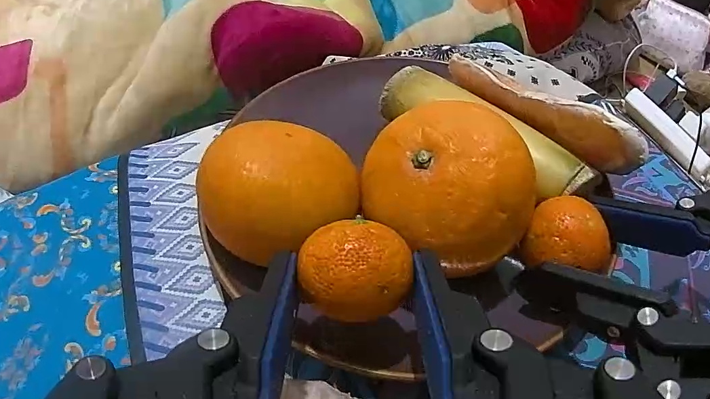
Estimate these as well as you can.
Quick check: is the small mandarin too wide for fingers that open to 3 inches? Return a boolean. false
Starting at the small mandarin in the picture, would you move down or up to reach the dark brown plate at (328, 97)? up
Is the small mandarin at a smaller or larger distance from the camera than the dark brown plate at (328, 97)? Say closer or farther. closer
